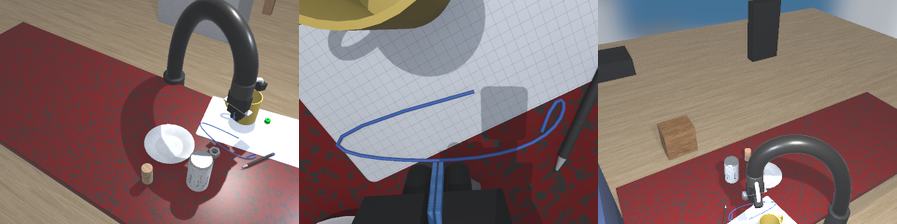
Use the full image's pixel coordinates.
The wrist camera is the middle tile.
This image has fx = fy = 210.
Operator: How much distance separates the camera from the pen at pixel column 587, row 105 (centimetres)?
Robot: 18.0 cm
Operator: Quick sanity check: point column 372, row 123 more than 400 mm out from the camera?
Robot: no
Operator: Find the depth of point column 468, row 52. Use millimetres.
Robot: 174 mm
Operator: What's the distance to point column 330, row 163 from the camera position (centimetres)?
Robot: 22.2 cm
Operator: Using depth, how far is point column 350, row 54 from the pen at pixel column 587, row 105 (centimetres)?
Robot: 20.9 cm
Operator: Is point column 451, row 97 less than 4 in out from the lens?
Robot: no
